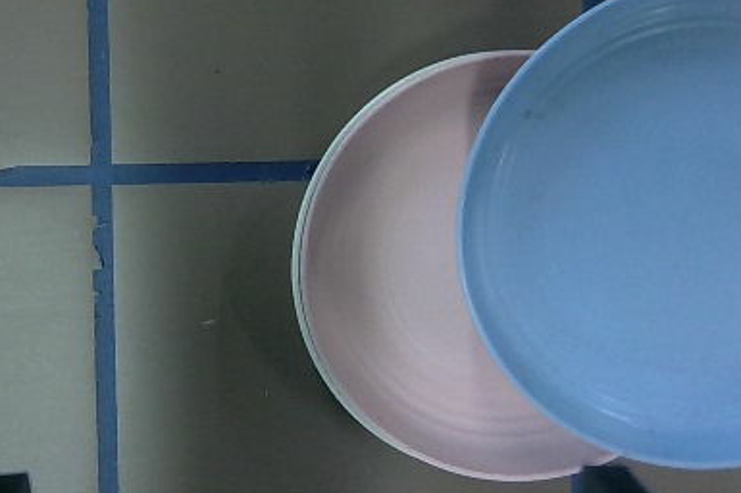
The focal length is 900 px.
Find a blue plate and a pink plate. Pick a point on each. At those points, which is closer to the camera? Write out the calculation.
Blue plate: at (651, 203), depth ≈ 38.5 cm
Pink plate: at (399, 349), depth ≈ 44.8 cm
Depths: 38.5 < 44.8
Answer: blue plate
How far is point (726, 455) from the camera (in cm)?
37.0
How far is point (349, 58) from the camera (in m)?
0.45
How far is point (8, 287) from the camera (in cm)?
44.8
